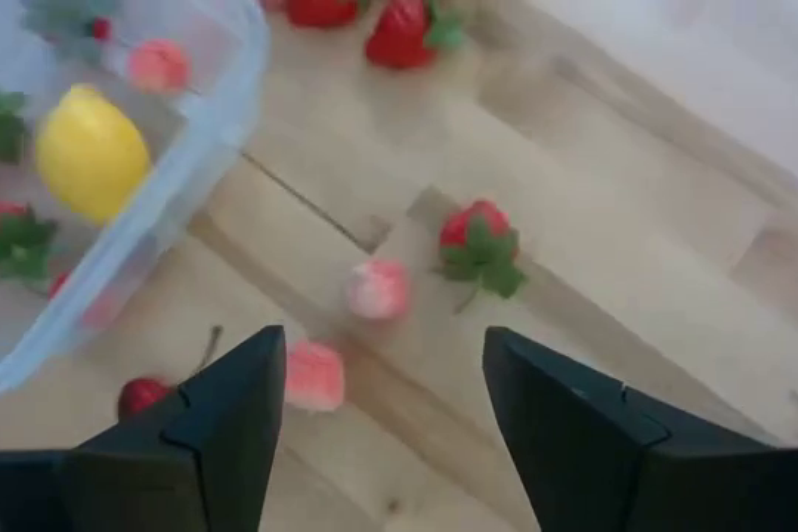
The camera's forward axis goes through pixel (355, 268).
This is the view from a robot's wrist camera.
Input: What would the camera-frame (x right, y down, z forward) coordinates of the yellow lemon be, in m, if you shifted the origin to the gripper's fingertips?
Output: (-0.116, -0.062, 0.086)
